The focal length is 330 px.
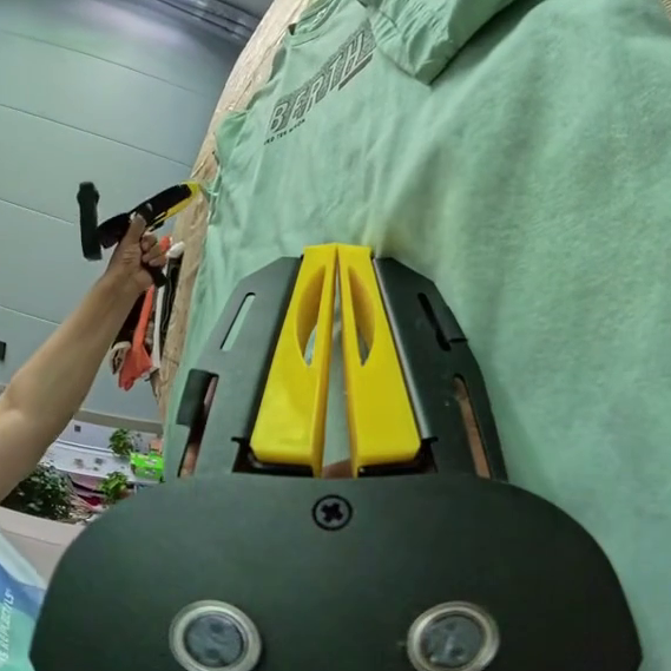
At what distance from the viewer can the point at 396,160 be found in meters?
0.139

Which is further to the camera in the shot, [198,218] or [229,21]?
[229,21]

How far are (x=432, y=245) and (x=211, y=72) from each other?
2.491 m

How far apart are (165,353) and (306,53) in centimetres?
69.5

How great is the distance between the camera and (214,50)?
5.394ft

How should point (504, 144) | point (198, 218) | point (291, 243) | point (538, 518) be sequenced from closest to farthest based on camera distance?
1. point (538, 518)
2. point (504, 144)
3. point (291, 243)
4. point (198, 218)

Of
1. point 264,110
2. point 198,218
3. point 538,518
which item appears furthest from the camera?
point 198,218

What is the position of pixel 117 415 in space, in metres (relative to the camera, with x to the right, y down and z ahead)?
(-1.201, 0.498, 1.607)

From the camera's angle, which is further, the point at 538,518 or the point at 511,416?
the point at 511,416

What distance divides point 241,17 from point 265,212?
235.5cm

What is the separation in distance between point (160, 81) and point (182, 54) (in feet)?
0.946

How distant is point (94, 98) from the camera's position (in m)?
1.317

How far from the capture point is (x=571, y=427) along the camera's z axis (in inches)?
2.67

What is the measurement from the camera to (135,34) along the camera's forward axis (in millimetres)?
1332

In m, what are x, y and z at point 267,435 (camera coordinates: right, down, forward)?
(-0.014, 0.022, 0.069)

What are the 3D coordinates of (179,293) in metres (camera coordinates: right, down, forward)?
(-0.382, -0.092, 0.752)

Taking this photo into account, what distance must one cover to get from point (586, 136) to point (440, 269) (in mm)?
66

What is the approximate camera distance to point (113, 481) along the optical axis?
2585mm

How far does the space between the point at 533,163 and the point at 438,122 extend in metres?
0.055

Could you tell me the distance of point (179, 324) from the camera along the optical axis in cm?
64.3

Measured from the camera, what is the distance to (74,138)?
4.291 feet

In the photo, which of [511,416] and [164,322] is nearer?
[511,416]

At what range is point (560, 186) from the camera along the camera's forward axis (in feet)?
0.240
